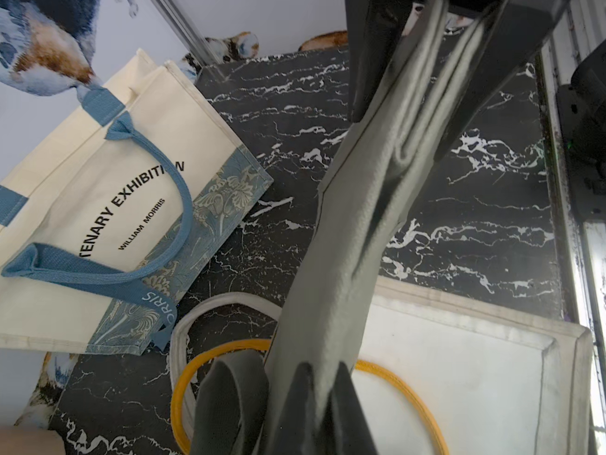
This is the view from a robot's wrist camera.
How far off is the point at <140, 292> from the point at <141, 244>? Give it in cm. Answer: Roughly 6.8 centimeters
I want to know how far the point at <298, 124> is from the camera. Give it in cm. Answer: Roughly 58.6 centimeters
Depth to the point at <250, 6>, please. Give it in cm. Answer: Roughly 65.6 centimeters
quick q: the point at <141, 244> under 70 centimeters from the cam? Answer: Yes
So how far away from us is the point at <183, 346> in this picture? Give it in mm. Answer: Roughly 492 millimeters
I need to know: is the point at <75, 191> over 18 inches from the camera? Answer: No
